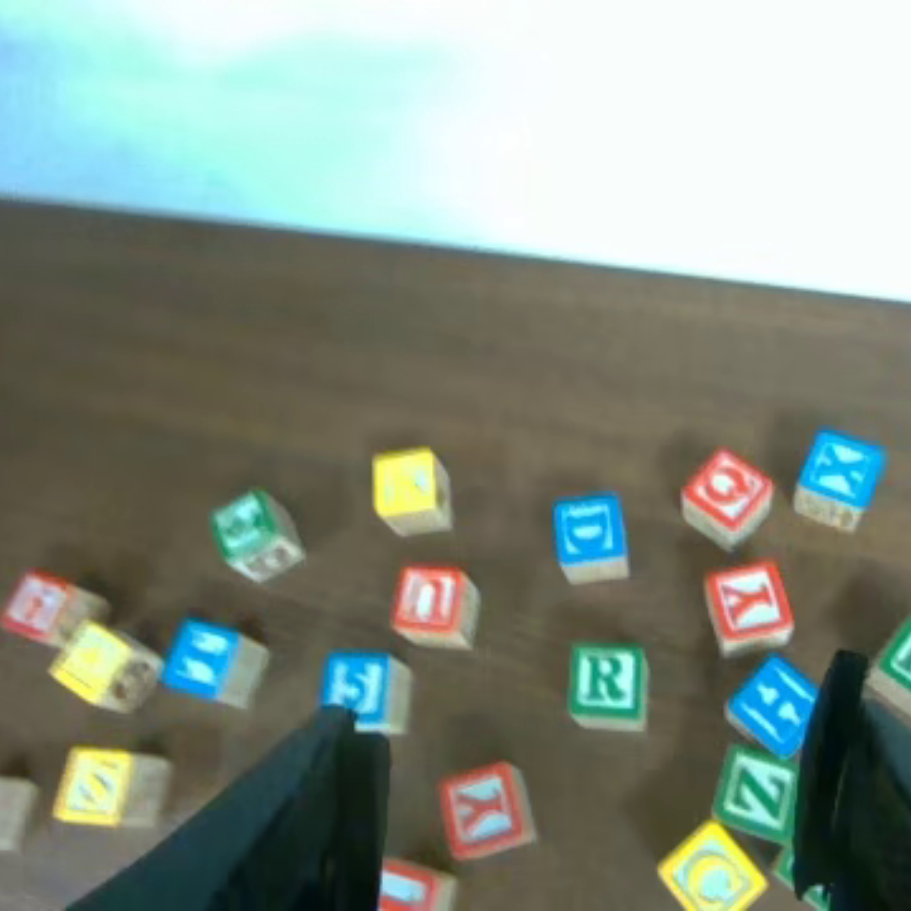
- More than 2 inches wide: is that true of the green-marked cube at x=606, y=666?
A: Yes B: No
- B
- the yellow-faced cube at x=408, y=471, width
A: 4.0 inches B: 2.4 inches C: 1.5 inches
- C
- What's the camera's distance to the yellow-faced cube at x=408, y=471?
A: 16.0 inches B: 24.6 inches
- A
